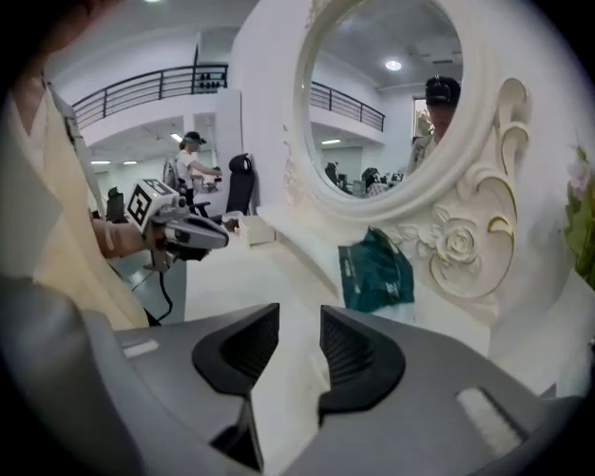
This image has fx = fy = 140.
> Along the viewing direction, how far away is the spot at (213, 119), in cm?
244 centimetres
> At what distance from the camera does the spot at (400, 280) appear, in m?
0.12 metres
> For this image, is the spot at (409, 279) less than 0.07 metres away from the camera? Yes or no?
No
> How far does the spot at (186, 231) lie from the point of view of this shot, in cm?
20 centimetres
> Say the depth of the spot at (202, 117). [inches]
89 inches
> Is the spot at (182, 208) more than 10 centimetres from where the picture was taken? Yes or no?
Yes
